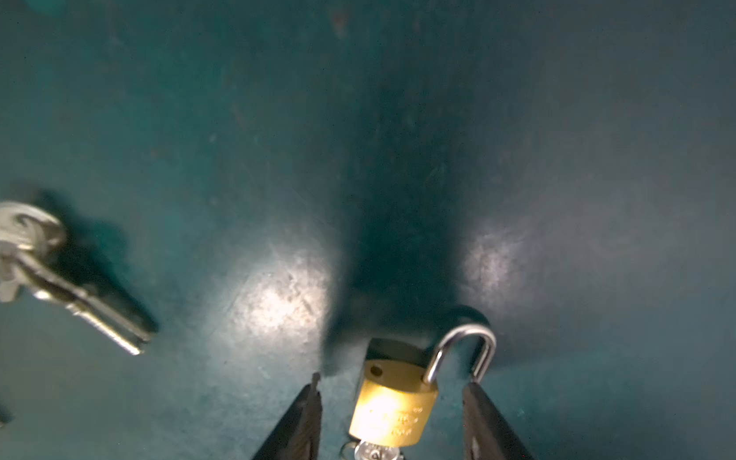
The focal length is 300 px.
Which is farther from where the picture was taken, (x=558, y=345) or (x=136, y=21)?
(x=558, y=345)

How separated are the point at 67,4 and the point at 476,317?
12.7cm

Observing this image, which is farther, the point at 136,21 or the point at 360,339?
the point at 360,339

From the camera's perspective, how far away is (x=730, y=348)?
0.09 metres

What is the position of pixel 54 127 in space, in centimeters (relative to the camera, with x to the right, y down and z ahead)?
(-8.0, -2.4, 8.4)

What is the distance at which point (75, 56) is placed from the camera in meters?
0.08

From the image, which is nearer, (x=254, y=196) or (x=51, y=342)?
(x=254, y=196)

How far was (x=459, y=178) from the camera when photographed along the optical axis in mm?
78

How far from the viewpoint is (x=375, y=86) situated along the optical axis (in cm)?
7.2

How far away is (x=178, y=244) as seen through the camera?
93 mm

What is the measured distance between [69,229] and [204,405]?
70 mm

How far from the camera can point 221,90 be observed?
0.250 feet

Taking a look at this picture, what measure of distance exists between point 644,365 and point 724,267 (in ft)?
0.12

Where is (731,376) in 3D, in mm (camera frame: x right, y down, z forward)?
(126, 48, 92)

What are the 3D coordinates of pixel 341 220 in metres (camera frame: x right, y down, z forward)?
(-0.007, -0.003, 0.085)

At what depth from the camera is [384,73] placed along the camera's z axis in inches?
2.80

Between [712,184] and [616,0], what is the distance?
5.3 cm

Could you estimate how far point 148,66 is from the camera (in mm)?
76

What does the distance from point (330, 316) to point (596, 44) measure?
98 millimetres

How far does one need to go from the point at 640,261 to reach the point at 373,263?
0.08 meters

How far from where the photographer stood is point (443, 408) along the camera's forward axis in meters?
0.11
